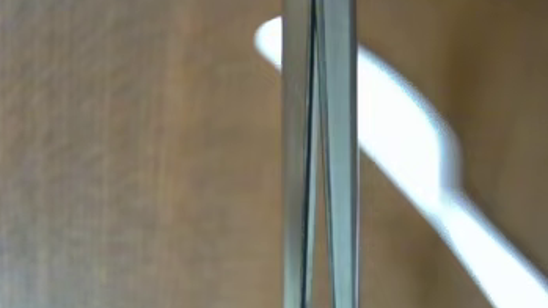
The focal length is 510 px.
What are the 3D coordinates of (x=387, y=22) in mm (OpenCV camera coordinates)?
(38, -43, 168)

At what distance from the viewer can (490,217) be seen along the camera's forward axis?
0.185 m

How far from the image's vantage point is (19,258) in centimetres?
16.3

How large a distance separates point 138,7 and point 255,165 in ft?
0.191

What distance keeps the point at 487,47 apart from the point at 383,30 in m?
0.039

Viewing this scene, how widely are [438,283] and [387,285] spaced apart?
0.84 inches

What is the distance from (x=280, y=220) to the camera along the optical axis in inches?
6.82

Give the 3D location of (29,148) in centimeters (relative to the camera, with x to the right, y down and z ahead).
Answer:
(-7.2, -0.1, 15.9)

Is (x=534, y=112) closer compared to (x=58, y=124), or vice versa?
(x=58, y=124)

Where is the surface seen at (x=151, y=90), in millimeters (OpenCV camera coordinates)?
(-36, -19, 161)

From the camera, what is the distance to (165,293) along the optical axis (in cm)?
17.1

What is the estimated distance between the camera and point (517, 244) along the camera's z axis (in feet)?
0.619

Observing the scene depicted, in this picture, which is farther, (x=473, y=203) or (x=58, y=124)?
(x=473, y=203)

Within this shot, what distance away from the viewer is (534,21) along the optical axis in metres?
0.176

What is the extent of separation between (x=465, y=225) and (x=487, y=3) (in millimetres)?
79

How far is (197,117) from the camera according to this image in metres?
0.164

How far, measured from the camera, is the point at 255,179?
0.170 metres

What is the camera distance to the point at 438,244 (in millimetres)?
184

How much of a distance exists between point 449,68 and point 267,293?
0.330 feet

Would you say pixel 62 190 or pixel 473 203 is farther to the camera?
pixel 473 203

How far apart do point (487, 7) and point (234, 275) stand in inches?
4.98
